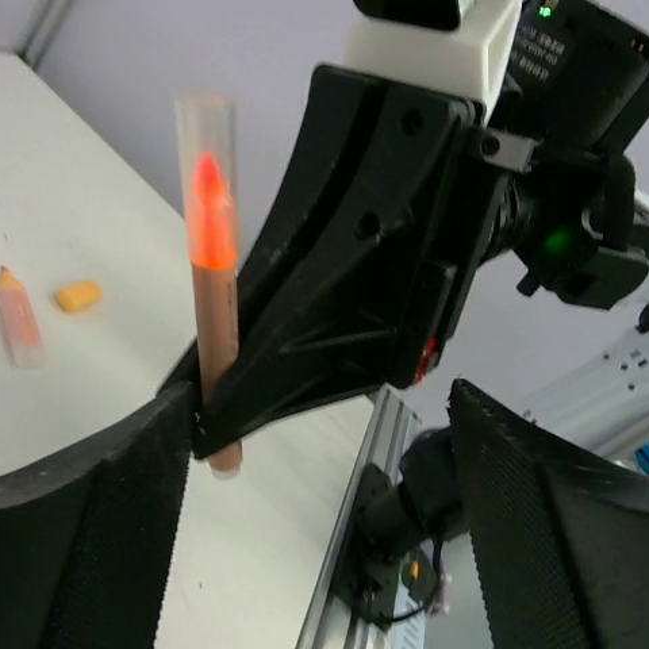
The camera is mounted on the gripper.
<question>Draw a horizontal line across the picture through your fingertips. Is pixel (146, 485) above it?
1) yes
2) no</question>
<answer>2</answer>
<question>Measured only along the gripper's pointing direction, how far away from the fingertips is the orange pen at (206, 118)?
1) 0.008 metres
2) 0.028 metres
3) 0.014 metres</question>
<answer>2</answer>
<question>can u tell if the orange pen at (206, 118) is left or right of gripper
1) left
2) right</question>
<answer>1</answer>
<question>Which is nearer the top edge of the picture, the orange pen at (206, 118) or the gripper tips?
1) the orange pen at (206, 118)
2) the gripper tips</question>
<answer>1</answer>
